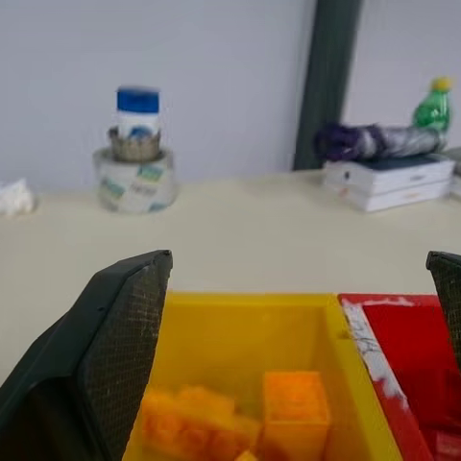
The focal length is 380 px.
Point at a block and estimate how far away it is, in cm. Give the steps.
Location: (296, 412)
Edge pixels: (263, 415), (329, 415)
Size in the image = 329 - 263 = 66 px
Physical size ≈ 3.3 cm
Depth = focal length * physical size / size in the image = 380 * 3.3 / 66 = 19.0 cm
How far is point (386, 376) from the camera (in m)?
0.17
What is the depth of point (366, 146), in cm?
49.8
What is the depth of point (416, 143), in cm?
55.0
